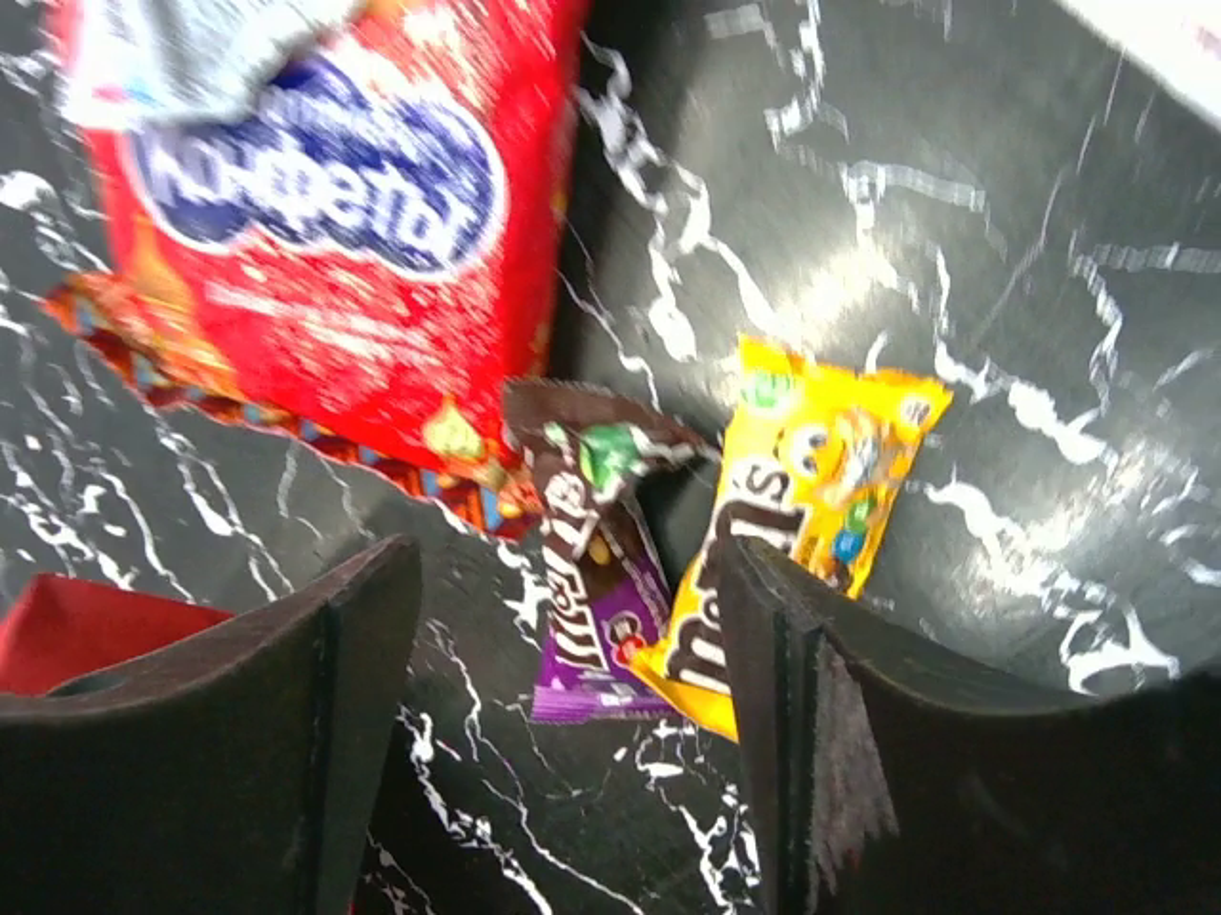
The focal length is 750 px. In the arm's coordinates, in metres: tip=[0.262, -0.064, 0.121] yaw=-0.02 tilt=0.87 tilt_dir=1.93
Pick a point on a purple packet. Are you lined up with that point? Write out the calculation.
Purple packet: at (592, 439)
Spot straight below the gripper: (709, 489)
Gap right in the picture ≈ -0.024 m
Gap up in the picture ≈ 0.019 m
Picture right, in the arm's axes = (cos(yaw), sin(yaw)) = (cos(-0.02), sin(-0.02)) = (1.000, -0.020)
Picture up, in the arm's axes = (-sin(yaw), cos(yaw)) = (0.020, 1.000)
Move = gap right × picture right + gap up × picture up = -0.024 × (1.000, -0.020) + 0.019 × (0.020, 1.000) = (-0.024, 0.019) m
Goal = tip + move = (0.262, -0.064) + (-0.024, 0.019) = (0.238, -0.045) m
Distance to move = √((-0.024)² + 0.019²) = 0.031 m
Lined up (within 0.02 m)? 0.031 ≥ 0.02, so no
